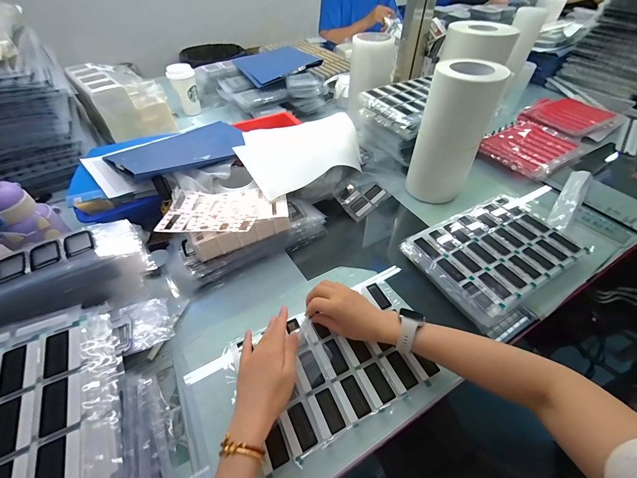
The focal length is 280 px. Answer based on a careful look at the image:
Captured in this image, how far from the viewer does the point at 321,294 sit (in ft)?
1.478

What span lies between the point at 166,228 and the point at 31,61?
60.1 cm

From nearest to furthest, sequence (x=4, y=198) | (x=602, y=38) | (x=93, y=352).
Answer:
1. (x=93, y=352)
2. (x=4, y=198)
3. (x=602, y=38)

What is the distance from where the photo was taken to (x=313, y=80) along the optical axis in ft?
2.985

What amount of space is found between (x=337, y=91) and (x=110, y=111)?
72.5 cm

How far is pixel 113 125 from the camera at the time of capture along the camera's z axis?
2.601 ft

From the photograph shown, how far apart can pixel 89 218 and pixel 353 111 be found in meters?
0.809

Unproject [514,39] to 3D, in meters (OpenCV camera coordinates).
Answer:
(0.541, -0.551, 0.770)

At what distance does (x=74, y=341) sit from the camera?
343mm

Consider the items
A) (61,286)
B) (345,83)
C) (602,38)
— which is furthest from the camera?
(602,38)

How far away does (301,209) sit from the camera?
23.98 inches

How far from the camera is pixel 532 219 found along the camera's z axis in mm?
606

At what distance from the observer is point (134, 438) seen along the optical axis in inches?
13.32

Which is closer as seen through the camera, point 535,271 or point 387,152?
point 535,271

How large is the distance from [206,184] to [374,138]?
1.540 ft

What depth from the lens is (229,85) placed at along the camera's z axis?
3.245ft

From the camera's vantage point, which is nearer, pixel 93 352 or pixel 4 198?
pixel 93 352

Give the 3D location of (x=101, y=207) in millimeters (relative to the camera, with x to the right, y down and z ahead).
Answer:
(-421, -61, 542)

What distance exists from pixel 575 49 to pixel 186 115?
5.270 feet

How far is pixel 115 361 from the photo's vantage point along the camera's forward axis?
352 mm

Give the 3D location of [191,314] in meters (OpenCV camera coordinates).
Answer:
(-0.225, 0.133, 0.493)

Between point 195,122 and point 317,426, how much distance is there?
101.9 centimetres
